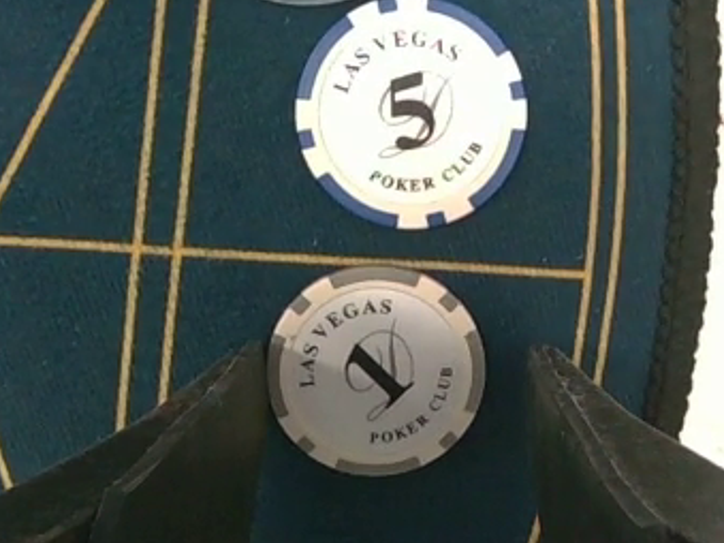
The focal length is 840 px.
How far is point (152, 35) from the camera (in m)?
0.143
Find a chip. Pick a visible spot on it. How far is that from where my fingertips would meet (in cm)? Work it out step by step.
Where the fingertips would meet: pixel (394, 368), depth ≈ 14.9 cm
Chip: pixel (374, 353), depth ≈ 15.4 cm
Forward = object depth - fingertip depth = 15.4 - 14.9 = 0.5 cm
Right of the fingertips ≈ -0.4 cm
Down from the fingertips ≈ -0.2 cm
Straight-line distance = sqrt(forward^2 + right^2 + down^2) = sqrt(0.5^2 + (-0.4)^2 + (-0.2)^2) = 0.7 cm
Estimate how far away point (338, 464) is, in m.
0.157
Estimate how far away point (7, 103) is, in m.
0.143
